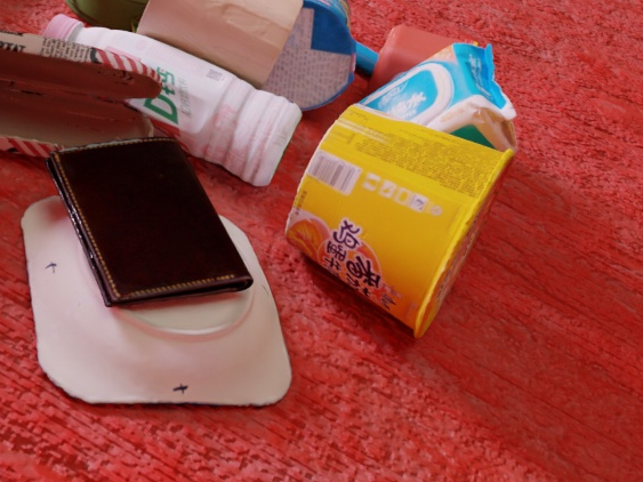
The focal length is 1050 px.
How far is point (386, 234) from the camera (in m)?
0.650
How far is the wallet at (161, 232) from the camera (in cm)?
64.6
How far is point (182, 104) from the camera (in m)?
0.741
